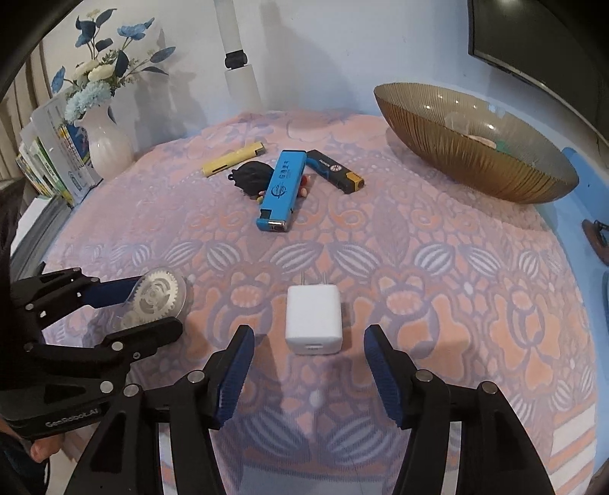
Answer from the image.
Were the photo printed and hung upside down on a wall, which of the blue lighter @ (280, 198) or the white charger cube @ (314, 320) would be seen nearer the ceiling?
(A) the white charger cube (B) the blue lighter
(A)
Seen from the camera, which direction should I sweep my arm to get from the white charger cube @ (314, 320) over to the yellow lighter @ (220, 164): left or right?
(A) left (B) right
(A)
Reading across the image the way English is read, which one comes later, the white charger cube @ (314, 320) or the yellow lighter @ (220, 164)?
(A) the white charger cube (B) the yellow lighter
(A)
